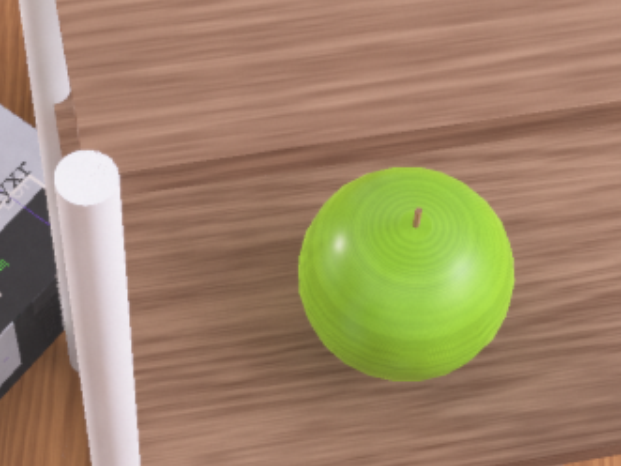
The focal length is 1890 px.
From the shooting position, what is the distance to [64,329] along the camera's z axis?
3.297 ft

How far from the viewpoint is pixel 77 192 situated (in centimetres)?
46.8

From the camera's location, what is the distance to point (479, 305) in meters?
0.671

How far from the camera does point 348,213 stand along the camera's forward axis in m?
0.676

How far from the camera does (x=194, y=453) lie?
69.9 centimetres

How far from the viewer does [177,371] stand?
0.715 m
